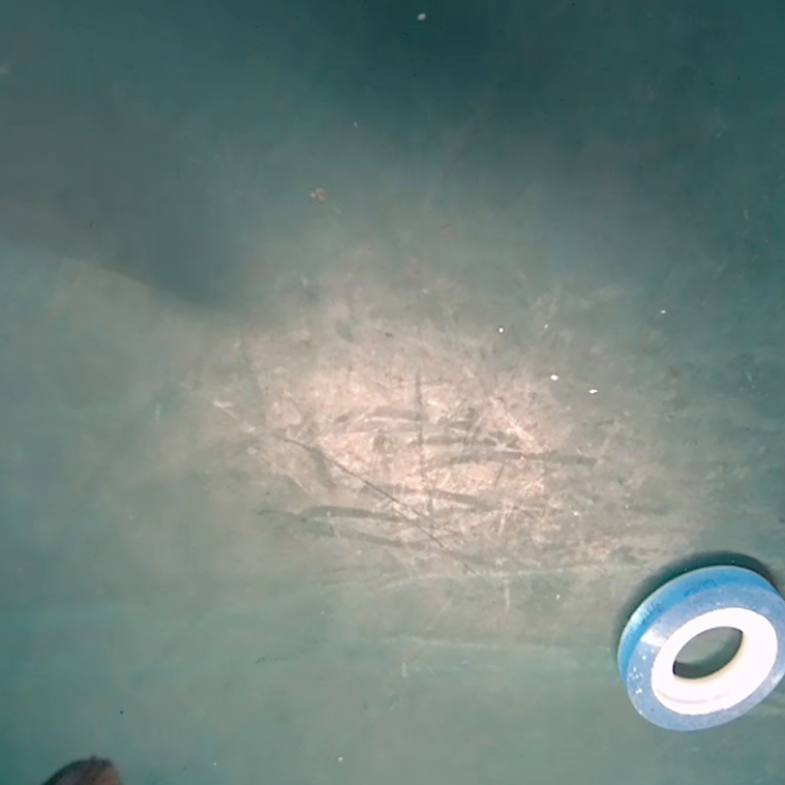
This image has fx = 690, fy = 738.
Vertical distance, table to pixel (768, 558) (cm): 0.0
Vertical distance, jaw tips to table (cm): 8.3
